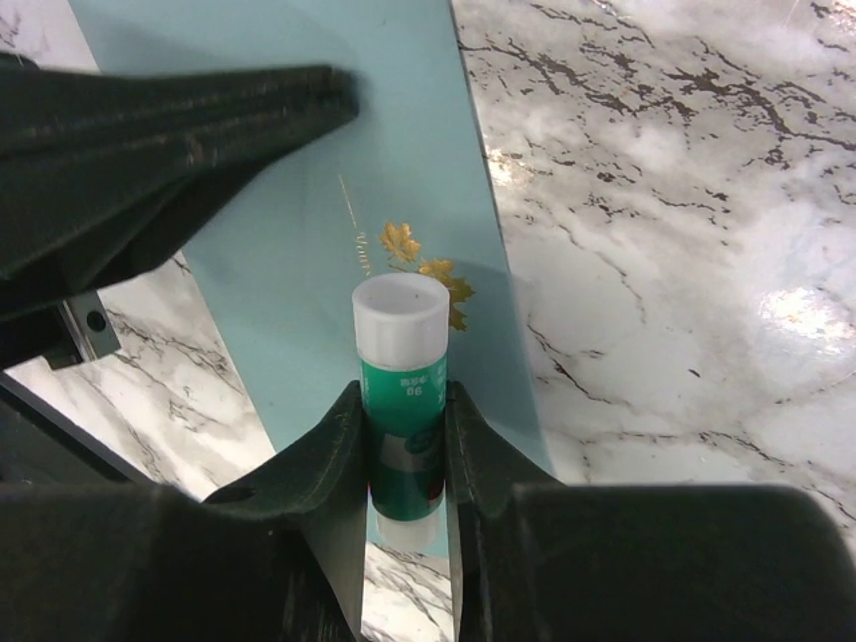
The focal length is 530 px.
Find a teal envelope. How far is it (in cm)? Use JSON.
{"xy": [391, 193], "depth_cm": 13.1}
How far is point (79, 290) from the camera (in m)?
0.125
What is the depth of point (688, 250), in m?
0.108
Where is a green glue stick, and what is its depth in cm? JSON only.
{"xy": [399, 308], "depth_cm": 10.2}
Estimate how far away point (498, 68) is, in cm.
10.7
